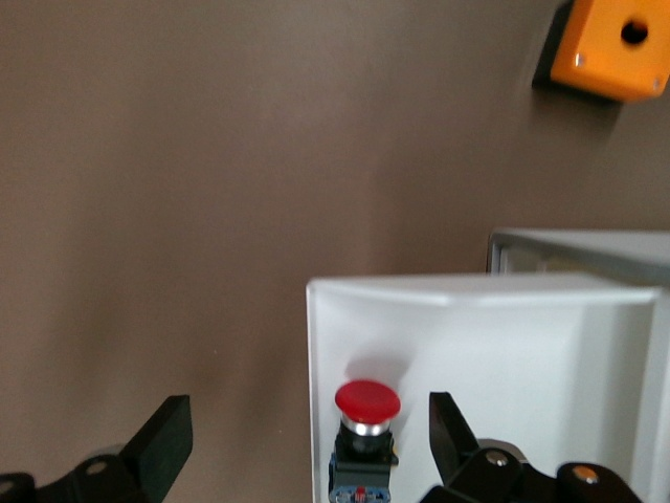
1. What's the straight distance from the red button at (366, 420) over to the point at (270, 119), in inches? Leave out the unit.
10.7
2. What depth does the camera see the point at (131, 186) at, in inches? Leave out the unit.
14.9
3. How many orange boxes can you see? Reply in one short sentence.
There is one orange box.
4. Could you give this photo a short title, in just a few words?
Push Button in White Tray
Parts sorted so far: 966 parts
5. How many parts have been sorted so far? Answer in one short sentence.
So far, 966 parts have been sorted.
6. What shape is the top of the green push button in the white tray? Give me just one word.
Red
